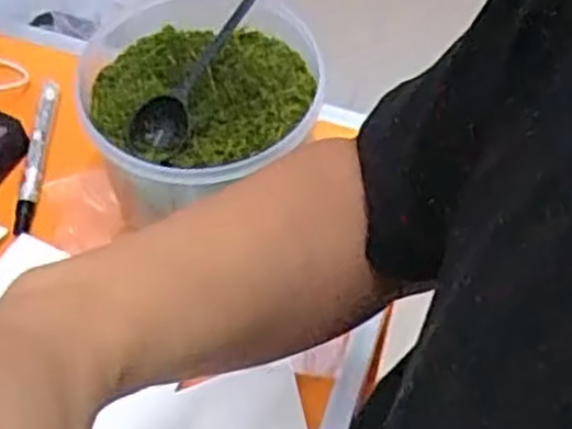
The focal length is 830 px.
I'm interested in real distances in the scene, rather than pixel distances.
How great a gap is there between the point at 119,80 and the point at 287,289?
0.290 m

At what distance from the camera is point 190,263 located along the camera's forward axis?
0.337 m

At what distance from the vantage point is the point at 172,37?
2.000ft

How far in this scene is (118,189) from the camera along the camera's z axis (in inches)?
24.83

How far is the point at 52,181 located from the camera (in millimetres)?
653

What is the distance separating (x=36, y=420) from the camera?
242mm

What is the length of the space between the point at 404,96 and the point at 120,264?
0.635 feet

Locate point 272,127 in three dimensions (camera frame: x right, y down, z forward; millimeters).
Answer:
(-8, -57, 545)

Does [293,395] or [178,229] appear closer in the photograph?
[178,229]

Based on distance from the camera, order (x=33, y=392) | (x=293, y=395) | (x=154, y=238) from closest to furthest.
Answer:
(x=33, y=392) < (x=154, y=238) < (x=293, y=395)

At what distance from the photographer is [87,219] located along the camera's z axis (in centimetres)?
65.6

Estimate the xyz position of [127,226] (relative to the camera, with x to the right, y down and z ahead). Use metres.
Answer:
(-0.120, 0.009, 0.639)

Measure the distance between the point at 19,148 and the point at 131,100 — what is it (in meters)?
0.119

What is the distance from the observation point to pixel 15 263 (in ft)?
2.036

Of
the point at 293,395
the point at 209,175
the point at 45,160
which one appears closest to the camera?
the point at 209,175

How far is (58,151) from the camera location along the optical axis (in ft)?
2.143

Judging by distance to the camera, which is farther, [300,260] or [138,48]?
[138,48]

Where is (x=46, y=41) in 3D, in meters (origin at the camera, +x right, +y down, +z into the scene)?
(-0.208, -0.151, 0.730)

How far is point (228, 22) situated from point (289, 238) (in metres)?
0.276

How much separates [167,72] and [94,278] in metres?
0.328

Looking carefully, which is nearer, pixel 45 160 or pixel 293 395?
pixel 293 395

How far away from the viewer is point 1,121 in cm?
65.6
